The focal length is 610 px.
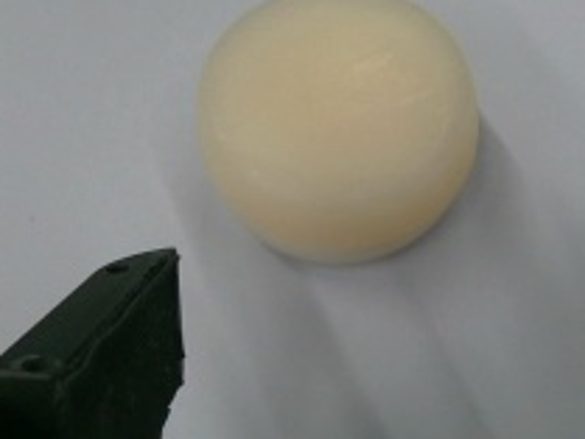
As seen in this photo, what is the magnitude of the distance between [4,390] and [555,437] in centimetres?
11.6

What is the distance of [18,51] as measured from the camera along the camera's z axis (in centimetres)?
19.4

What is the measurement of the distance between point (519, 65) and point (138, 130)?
111 mm

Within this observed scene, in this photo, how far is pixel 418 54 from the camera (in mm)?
132

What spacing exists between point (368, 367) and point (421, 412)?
0.02 m

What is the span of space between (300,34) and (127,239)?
0.07 meters

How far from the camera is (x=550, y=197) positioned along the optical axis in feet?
0.51

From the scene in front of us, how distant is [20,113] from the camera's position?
7.28 inches

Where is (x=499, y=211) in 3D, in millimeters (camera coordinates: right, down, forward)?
(54, -2, 155)

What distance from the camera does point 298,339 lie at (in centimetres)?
14.8

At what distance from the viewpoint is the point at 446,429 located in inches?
5.33

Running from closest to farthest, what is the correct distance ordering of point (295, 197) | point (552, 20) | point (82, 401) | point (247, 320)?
1. point (82, 401)
2. point (295, 197)
3. point (247, 320)
4. point (552, 20)

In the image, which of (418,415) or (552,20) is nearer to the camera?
(418,415)

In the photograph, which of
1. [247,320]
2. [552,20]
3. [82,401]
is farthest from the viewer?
[552,20]

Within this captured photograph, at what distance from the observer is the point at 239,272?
0.16m

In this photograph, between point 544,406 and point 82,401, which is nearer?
point 82,401

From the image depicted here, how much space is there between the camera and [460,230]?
154 mm

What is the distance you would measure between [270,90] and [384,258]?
0.05 m

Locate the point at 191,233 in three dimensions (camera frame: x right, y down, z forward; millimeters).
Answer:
(-26, 4, 163)

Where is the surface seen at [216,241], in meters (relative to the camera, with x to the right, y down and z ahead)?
(-0.019, 0.006, 0.161)

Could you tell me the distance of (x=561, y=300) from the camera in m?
0.14

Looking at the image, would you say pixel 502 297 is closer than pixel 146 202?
Yes

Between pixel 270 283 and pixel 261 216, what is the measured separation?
0.086 feet
